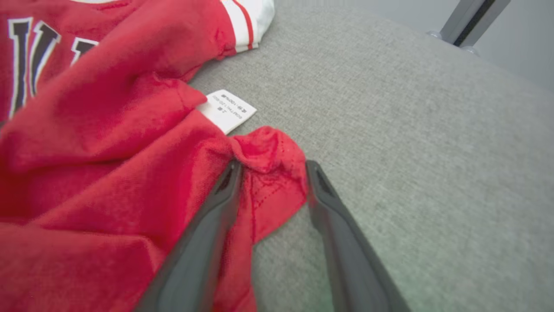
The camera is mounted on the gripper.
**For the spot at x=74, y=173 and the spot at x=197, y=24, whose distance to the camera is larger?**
the spot at x=197, y=24

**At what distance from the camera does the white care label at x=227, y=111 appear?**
4.4 inches

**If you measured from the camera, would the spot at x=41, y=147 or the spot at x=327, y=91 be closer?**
the spot at x=41, y=147

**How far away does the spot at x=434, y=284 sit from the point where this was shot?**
3.0 inches

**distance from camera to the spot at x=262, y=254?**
3.1 inches

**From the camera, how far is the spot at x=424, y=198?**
3.7 inches

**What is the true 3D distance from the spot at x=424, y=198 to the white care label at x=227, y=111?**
4.1 inches

